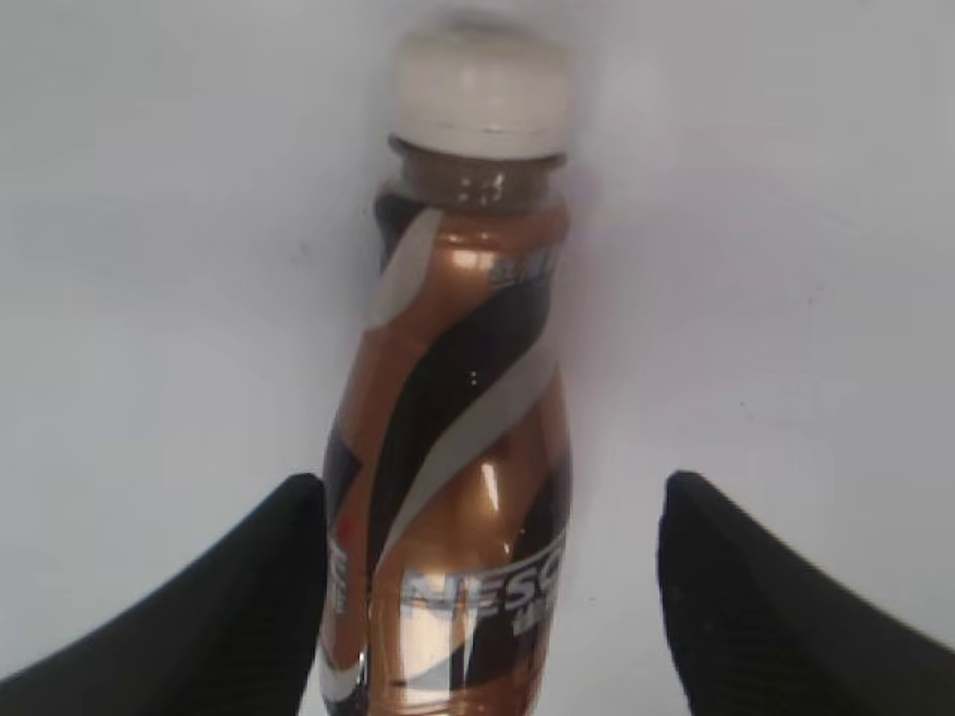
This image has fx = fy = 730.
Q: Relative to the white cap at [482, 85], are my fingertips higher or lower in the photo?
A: lower
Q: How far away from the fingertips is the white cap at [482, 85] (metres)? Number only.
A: 0.072
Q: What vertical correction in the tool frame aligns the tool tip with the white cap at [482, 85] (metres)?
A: up by 0.068
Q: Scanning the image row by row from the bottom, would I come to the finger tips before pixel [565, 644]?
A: no
